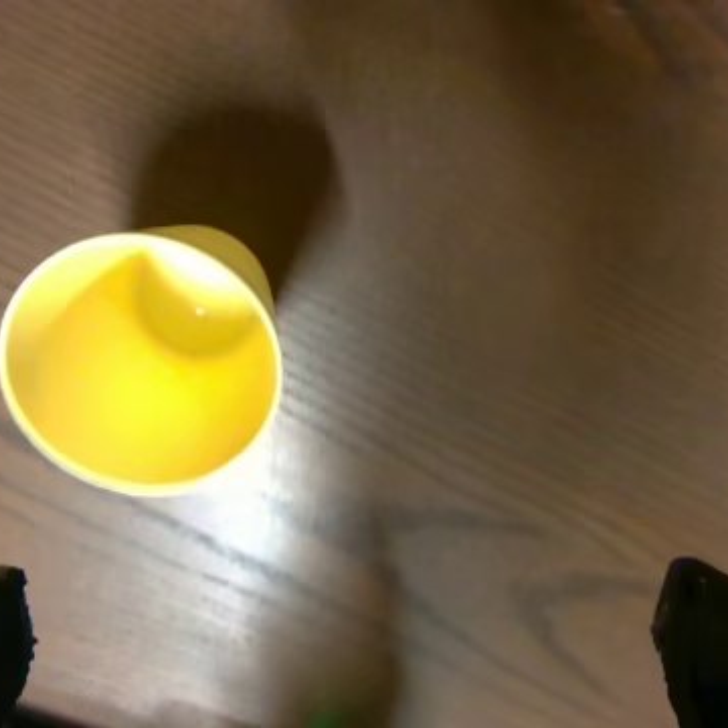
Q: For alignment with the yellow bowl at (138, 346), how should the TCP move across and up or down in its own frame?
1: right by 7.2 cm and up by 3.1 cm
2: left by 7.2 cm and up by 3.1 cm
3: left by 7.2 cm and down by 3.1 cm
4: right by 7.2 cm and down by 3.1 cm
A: 3
